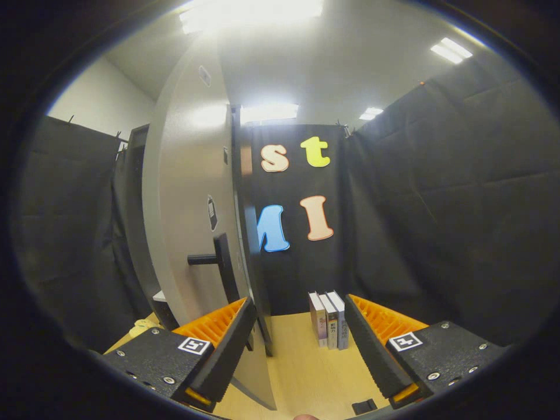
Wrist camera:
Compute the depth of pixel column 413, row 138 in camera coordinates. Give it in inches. 28.3 inches
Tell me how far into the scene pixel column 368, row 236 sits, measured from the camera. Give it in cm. 110.2 centimetres
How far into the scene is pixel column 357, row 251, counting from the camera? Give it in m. 1.151 metres
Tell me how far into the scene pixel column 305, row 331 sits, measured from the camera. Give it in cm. 66.3 centimetres
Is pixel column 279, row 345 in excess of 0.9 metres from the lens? no
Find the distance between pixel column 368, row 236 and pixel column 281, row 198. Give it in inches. 25.3 inches
